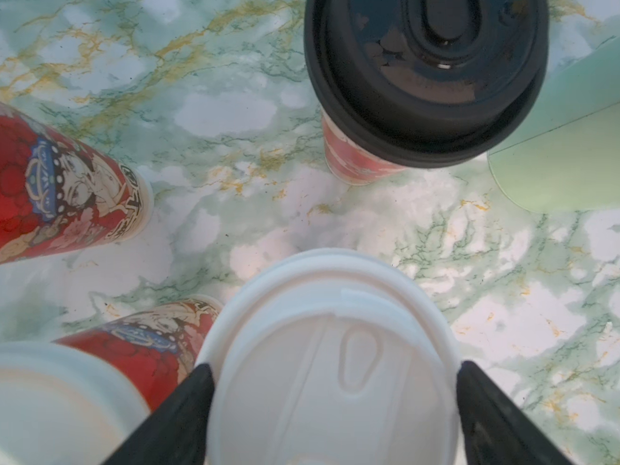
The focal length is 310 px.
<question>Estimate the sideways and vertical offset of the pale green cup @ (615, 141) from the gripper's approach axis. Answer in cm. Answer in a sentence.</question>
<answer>Aligning the claw with the pale green cup @ (615, 141) in the gripper's own frame takes 16.3 centimeters to the right and 3.6 centimeters up.</answer>
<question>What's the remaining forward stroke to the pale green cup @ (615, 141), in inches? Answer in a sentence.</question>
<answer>The approach-axis offset between the TCP and the pale green cup @ (615, 141) is 4.5 inches.</answer>
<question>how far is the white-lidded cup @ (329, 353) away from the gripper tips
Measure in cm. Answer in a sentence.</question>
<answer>From the end effector fingertips to the white-lidded cup @ (329, 353) it is 1.7 centimeters.</answer>
